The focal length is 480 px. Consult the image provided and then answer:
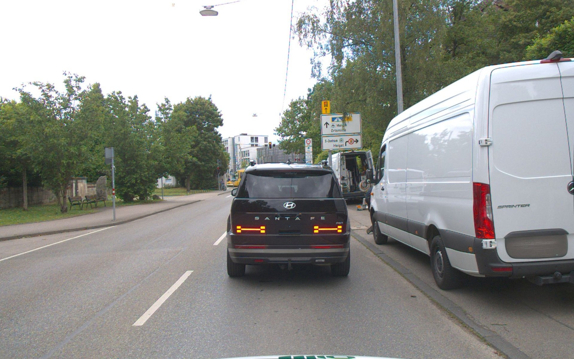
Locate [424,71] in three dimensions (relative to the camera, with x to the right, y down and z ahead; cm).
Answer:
(527, -398, 1923)

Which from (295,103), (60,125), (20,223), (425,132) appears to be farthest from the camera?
(295,103)

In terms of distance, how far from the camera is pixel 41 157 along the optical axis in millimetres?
22355

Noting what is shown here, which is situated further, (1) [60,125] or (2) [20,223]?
(1) [60,125]

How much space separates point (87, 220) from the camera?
20.2m

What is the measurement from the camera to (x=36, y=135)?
72.0 ft

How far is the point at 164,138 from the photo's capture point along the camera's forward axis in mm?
34528

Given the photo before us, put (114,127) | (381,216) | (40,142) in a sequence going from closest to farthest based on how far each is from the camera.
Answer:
(381,216)
(40,142)
(114,127)

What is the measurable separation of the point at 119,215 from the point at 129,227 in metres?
6.42

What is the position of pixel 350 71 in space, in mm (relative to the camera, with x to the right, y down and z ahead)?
(2772, -4710, 22809)

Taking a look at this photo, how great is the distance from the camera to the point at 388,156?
9.52 m

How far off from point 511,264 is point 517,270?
8 centimetres

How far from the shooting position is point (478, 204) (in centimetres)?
523

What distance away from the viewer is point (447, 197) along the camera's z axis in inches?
242

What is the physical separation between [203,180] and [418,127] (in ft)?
220

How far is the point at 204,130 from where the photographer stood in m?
60.0

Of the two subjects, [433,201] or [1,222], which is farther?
[1,222]

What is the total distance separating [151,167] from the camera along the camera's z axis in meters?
33.6

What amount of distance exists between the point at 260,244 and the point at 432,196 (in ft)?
8.10

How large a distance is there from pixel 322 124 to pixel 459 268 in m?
18.5

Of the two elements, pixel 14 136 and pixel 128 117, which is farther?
pixel 128 117

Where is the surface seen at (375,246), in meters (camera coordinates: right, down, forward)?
(1.81, 1.43, 10.46)

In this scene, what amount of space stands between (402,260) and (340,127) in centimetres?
1586
